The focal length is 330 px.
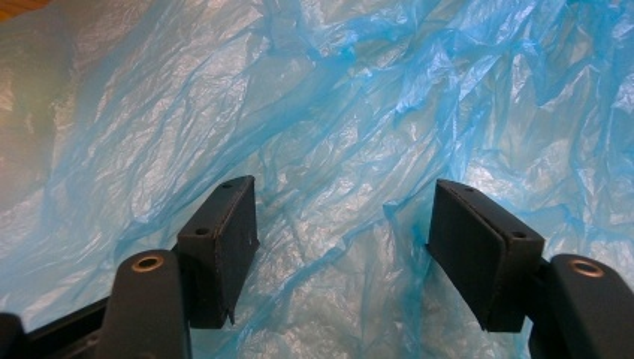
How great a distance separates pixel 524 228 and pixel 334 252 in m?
0.055

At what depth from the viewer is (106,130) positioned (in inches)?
5.05

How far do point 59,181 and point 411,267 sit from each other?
124mm

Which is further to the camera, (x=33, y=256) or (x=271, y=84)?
(x=271, y=84)

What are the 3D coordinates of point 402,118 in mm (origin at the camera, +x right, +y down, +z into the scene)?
(37, -26, 140)

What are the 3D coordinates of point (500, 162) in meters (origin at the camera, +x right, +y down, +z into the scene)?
(0.074, -0.007, 0.130)

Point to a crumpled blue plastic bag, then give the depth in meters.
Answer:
(337, 112), 0.139 meters

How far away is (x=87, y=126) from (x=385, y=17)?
14.5 cm

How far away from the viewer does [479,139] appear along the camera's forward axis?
0.445ft

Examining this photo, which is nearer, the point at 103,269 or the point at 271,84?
the point at 103,269

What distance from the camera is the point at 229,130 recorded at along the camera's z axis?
13.1 cm

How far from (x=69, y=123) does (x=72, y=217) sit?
4.5 centimetres

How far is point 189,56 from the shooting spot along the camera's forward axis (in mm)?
152

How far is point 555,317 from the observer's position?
6.2 centimetres

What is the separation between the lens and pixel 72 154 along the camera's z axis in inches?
4.79

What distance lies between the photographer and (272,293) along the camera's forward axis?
10.0 cm

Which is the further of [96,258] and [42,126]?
[42,126]

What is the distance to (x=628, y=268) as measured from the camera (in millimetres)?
110
